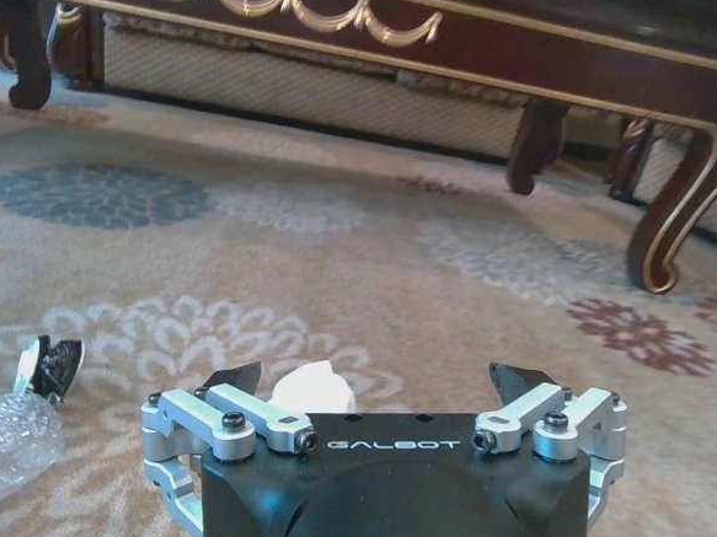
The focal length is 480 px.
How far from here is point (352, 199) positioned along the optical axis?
1145 millimetres

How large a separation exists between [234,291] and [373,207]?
55.6cm

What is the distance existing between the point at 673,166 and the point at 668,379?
124.3cm

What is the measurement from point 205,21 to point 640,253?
34.29 inches

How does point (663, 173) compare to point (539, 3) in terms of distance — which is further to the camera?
point (663, 173)

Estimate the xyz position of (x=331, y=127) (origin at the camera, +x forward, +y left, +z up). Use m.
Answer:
(1.966, 0.112, 0.580)

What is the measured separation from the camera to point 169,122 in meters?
1.589

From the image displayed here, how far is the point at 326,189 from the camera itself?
118.5 centimetres

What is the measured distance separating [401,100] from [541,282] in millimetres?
1259

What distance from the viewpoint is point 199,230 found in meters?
0.797

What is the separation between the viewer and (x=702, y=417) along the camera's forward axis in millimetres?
570

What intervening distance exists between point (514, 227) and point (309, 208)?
515mm

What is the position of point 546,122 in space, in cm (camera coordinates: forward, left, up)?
(149.5, -58.6, 45.7)

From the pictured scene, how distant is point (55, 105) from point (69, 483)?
1565mm

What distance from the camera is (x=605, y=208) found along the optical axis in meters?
1.645

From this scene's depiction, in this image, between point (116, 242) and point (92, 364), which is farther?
point (116, 242)

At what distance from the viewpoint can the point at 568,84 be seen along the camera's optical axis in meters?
0.771

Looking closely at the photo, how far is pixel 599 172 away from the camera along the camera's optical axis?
2.445m

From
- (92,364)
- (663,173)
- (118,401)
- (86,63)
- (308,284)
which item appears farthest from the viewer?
(86,63)

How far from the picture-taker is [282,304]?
62.7cm

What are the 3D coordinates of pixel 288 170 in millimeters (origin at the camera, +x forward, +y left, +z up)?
(1290, 189, 265)

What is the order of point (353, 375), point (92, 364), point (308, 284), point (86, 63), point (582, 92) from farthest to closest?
1. point (86, 63)
2. point (582, 92)
3. point (308, 284)
4. point (353, 375)
5. point (92, 364)

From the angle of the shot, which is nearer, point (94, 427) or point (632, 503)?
point (94, 427)
